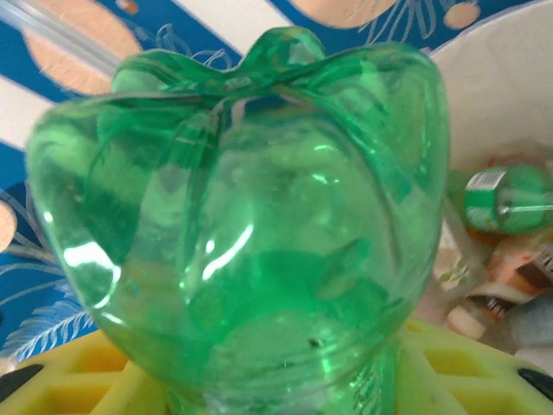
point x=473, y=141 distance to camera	36.2cm.
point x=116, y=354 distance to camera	6.8cm.
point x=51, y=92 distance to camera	65.6cm.
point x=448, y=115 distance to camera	33.5cm.
